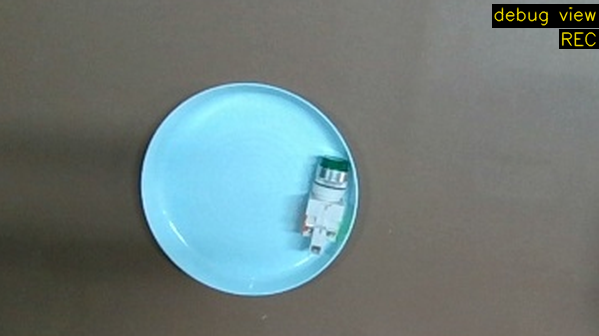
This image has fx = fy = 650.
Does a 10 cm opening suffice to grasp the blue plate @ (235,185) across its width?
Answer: Nope
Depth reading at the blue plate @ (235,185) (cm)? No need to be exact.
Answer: 56 cm
